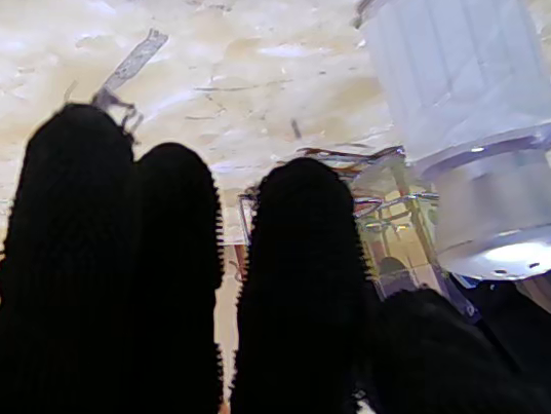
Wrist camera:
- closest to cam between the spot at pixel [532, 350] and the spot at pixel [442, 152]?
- The spot at pixel [442, 152]
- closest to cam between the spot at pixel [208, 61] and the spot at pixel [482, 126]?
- The spot at pixel [482, 126]
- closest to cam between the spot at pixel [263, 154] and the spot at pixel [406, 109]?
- The spot at pixel [406, 109]
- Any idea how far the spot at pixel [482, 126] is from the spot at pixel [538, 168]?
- 0.7in
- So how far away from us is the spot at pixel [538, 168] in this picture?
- 6.5in
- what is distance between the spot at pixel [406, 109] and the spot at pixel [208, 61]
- 2.8in
